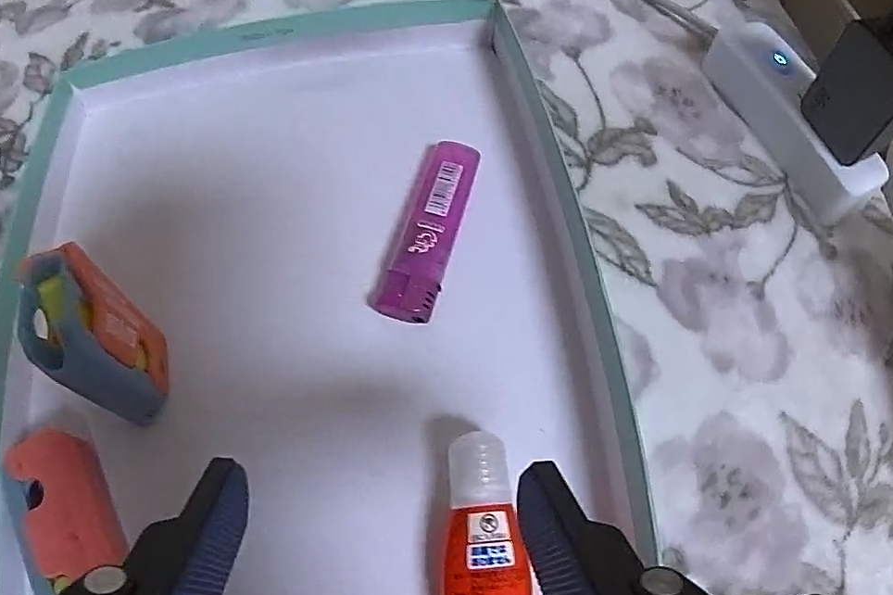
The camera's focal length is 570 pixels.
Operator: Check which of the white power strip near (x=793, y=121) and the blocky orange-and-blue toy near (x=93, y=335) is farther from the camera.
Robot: the white power strip
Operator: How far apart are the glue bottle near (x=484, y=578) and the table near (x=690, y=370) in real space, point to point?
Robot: Around 4.4 inches.
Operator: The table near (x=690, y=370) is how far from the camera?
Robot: About 7.7 inches from the camera.
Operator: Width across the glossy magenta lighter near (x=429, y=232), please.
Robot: 0.9 inches wide.
